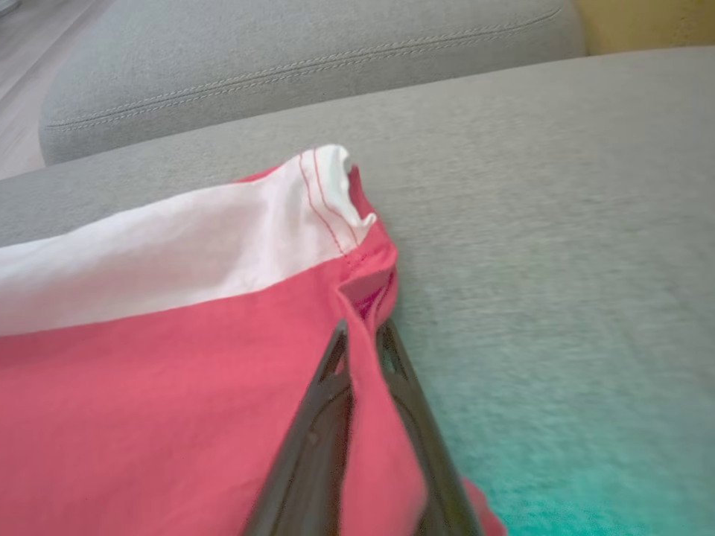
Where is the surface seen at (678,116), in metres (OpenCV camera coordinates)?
(0.125, -0.059, 0.143)

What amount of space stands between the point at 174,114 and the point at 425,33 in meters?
0.234

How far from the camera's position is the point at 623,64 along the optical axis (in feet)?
0.583

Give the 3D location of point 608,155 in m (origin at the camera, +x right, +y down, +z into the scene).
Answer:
(0.088, -0.040, 0.130)

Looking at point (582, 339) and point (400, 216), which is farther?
point (400, 216)

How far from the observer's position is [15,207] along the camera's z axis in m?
0.183

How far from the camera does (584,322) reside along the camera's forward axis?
0.089m

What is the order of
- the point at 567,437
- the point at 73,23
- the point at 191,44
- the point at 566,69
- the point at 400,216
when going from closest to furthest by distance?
the point at 567,437 < the point at 400,216 < the point at 566,69 < the point at 191,44 < the point at 73,23

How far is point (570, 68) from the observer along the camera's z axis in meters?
0.184

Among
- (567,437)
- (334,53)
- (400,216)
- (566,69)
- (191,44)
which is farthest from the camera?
(191,44)

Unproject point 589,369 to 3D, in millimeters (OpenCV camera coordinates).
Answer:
(54, 24, 82)

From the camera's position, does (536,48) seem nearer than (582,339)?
No

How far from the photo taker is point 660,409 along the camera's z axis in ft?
0.248

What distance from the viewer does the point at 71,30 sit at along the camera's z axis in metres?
1.846

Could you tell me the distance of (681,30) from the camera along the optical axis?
29.9cm

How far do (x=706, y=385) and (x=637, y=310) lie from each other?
0.021 meters

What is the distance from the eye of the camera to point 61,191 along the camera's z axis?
18.0cm

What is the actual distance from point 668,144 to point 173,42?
0.410 m

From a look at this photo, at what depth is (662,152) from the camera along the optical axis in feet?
0.421

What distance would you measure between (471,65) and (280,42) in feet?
0.554

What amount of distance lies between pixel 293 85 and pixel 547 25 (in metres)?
0.229

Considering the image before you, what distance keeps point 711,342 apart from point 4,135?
1830 mm

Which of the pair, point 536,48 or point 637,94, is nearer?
point 637,94
